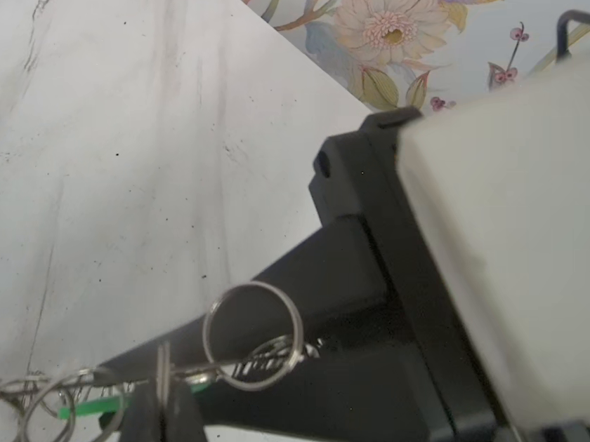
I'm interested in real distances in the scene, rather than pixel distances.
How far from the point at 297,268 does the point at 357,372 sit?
0.080ft

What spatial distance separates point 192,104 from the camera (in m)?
0.422

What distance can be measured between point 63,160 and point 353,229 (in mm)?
244

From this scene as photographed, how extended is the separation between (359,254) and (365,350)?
20 millimetres

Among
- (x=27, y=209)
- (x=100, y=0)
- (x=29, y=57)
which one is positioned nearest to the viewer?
(x=27, y=209)

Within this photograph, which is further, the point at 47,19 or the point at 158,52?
the point at 158,52

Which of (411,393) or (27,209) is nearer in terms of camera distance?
(411,393)

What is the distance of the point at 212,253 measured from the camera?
34.6 cm

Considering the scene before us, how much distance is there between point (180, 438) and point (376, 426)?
50 mm

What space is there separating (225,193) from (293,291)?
273mm

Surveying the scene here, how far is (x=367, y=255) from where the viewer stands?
126 mm

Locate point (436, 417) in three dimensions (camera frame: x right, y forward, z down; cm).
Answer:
(2.6, 11.6, 3.6)

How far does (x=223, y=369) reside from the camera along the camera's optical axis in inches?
4.85

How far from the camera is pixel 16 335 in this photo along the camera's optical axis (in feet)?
0.746

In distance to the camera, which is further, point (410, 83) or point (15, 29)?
point (410, 83)

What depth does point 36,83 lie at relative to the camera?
31.3 cm

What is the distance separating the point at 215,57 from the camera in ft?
1.616

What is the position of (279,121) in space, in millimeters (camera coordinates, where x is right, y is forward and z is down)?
(-18, 499, -97)

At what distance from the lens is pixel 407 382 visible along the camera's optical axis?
11.7 centimetres

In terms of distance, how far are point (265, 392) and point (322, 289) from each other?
0.086ft

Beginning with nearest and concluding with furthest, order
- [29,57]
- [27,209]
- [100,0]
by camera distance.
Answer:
[27,209] → [29,57] → [100,0]

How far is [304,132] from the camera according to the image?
1.698 ft

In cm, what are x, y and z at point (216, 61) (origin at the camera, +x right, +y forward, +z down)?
(-8.2, 48.8, -15.9)
